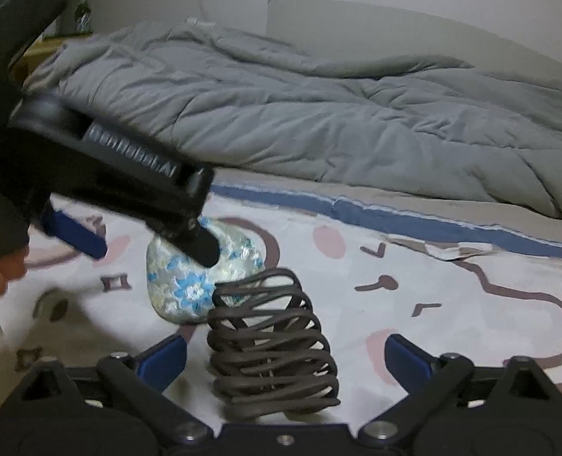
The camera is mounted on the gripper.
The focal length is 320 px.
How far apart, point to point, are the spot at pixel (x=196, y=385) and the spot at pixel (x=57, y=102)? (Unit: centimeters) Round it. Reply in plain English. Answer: The actual distance between the spot at pixel (x=196, y=385) and the spot at pixel (x=57, y=102) is close to 16 centimeters.
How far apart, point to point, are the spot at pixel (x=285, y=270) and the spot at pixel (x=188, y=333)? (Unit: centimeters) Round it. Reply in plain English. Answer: The actual distance between the spot at pixel (x=285, y=270) and the spot at pixel (x=188, y=333) is close to 8 centimeters.
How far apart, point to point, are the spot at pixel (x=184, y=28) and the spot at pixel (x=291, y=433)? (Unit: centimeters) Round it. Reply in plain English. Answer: The actual distance between the spot at pixel (x=184, y=28) and the spot at pixel (x=291, y=433) is close to 92 centimeters.
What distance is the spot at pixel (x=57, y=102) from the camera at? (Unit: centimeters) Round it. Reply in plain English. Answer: From the lens, the spot at pixel (x=57, y=102) is about 9 centimeters away.
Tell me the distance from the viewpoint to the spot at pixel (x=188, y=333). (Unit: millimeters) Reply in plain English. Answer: From where the picture was taken, the spot at pixel (x=188, y=333) is about 202 millimeters away.
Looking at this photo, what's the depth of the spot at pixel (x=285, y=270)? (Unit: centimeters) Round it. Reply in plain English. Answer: The spot at pixel (x=285, y=270) lies at roughly 20 centimeters from the camera.
